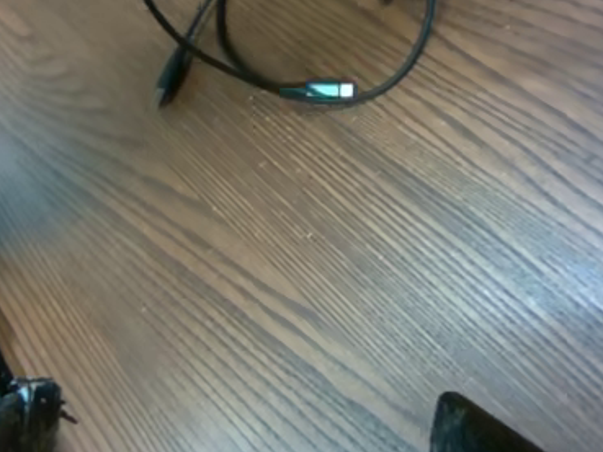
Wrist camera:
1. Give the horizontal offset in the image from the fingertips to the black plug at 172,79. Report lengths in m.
0.05m left
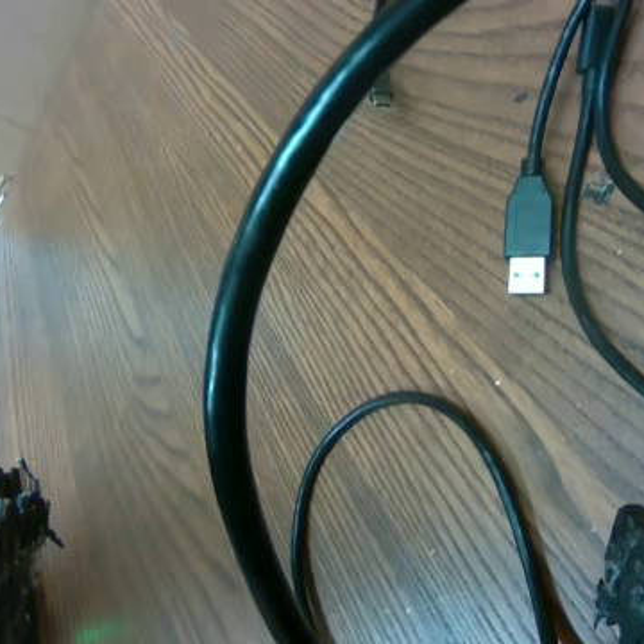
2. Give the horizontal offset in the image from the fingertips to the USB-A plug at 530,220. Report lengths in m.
0.07m right
